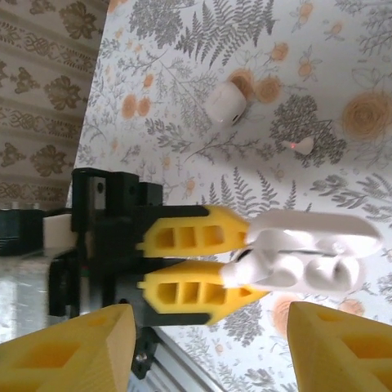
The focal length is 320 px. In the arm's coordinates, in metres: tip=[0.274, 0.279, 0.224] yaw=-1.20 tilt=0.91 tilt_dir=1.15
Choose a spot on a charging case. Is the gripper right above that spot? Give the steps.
Charging case: at (310, 261)
Going straight down, the gripper lands at: (320, 288)
Offset right in the image ≈ -0.002 m
Offset up in the image ≈ 0.012 m
Image right, in the arm's axes = (cos(yaw), sin(yaw)) = (cos(-1.20), sin(-1.20)) = (0.362, -0.932)
Image up, in the arm's axes = (-sin(yaw), cos(yaw)) = (0.932, 0.362)
Move = offset right × image right + offset up × image up = -0.002 × (0.362, -0.932) + 0.012 × (0.932, 0.362) = (0.010, 0.006) m
Target = tip + move = (0.274, 0.279) + (0.010, 0.006) = (0.284, 0.285) m
Length of the move = √(0.010² + 0.006²) = 0.012 m
Lined up (within 0.02 m)? 0.012 < 0.02, so yes
